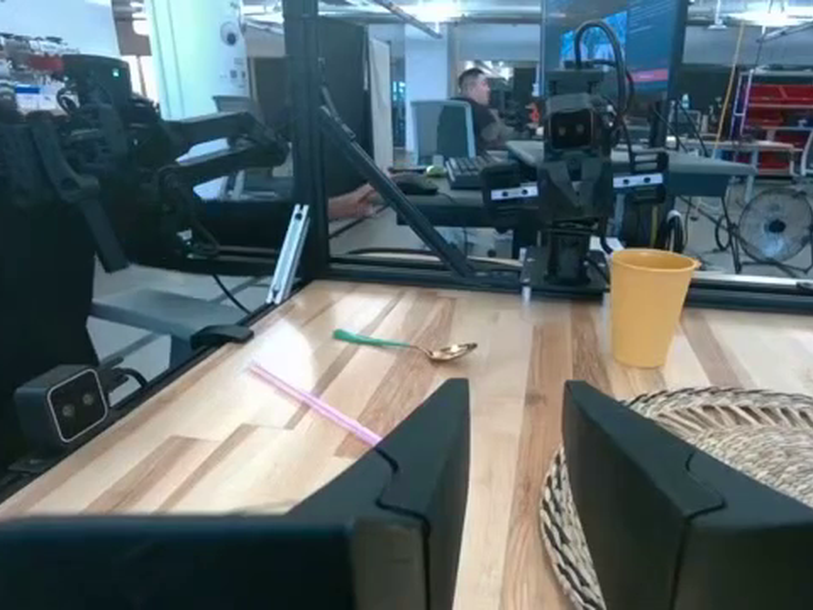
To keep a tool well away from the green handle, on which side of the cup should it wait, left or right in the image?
Right.
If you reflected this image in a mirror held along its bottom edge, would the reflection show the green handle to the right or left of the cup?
Left.
